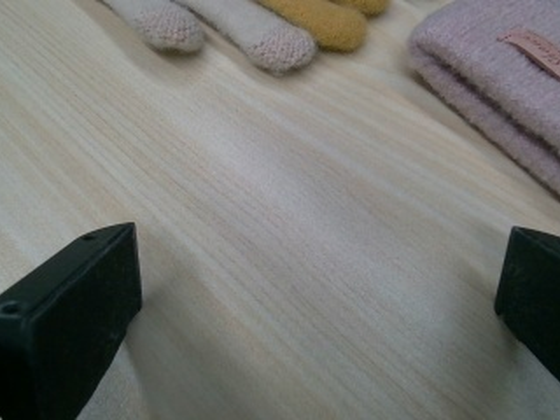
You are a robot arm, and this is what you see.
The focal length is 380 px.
distance camera point [174, 401]
In cm, please. Leave out the unit. Answer: 8.8
Point [413, 301] — depth? In cm, please. Leave out the unit. Answer: 9.8
From the camera, how far is point [352, 126]? In cm, please. Leave out the unit. Answer: 12.4
What distance is point [385, 371] from the camera at? In cm, please. Leave out the unit. Answer: 9.1
how far away is point [191, 273] from the camera in this shot
In cm, please. Leave out the unit. Answer: 10.2
